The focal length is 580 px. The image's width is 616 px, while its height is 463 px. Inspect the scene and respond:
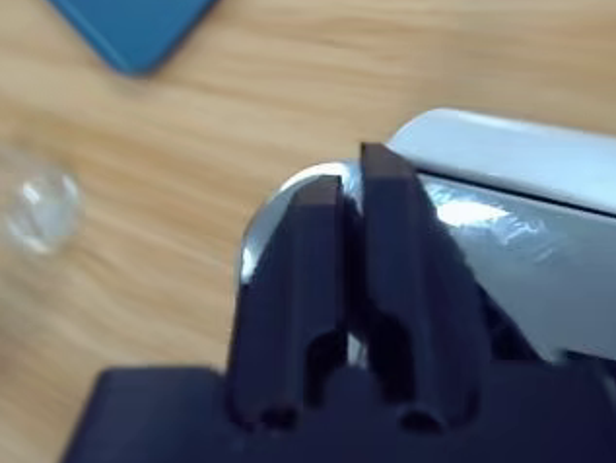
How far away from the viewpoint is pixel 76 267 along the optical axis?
443mm

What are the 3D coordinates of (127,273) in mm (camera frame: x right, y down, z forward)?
(-128, 30, 422)

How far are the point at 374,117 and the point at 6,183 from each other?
1.053 ft

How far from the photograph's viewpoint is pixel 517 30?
0.339 m

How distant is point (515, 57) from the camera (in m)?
0.336

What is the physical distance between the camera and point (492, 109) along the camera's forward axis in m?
0.335

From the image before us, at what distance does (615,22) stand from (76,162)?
39.3 cm

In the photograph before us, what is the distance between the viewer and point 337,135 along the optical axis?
0.376m

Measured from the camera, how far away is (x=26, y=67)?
52.5cm

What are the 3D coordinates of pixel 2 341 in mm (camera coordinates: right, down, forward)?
(-231, 83, 456)

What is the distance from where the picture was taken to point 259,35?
42.2 centimetres

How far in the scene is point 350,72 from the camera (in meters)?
0.382

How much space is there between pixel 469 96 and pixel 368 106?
0.065 metres

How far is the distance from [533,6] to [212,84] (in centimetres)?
22.6

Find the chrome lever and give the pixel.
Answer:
(263, 232)
